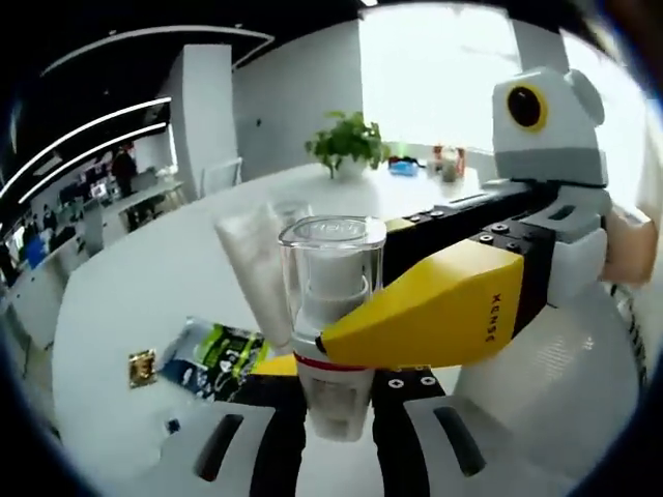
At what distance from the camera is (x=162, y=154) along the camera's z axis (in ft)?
10.581

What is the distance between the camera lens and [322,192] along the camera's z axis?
85.3 centimetres

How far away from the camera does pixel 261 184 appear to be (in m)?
1.086

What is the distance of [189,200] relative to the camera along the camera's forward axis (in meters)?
2.486

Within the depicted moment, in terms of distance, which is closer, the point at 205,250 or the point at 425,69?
the point at 205,250

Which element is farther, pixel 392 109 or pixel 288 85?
pixel 288 85

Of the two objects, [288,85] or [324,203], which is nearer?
[324,203]

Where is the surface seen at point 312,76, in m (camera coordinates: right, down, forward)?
(-0.309, -2.199, 2.172)

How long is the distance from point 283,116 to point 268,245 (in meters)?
3.157

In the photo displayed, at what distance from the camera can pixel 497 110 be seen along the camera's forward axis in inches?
3.27

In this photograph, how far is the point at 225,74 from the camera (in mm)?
1985

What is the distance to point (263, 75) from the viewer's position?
2428mm

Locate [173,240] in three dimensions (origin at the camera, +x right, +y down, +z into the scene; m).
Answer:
(-0.515, -0.022, 0.556)

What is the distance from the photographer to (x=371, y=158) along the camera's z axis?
0.959 m

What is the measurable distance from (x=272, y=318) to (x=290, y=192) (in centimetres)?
76.5

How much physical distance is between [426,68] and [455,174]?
1.598 m

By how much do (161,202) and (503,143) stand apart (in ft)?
12.038
